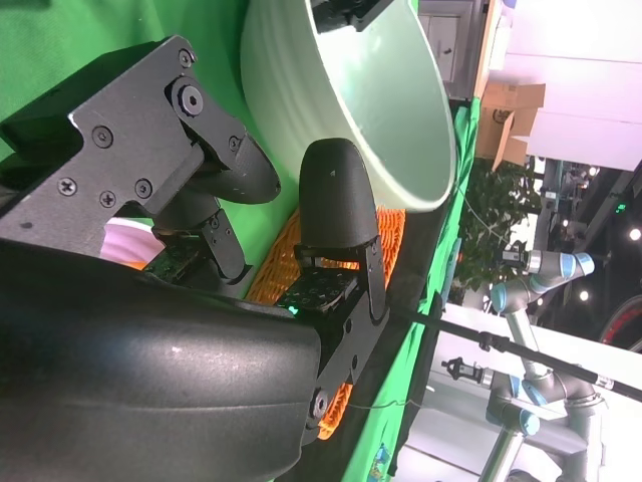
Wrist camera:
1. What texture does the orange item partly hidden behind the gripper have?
It has a woven texture.
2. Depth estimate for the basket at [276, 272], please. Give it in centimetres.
36.8 cm.
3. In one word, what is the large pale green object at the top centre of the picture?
Bowl
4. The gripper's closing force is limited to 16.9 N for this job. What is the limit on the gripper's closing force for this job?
The gripper's closing force is limited to 16.9 N.
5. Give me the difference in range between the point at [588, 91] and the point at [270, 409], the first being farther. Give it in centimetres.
219.2 cm.
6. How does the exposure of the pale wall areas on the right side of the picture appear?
The pale wall areas appear very bright and nearly washed out.
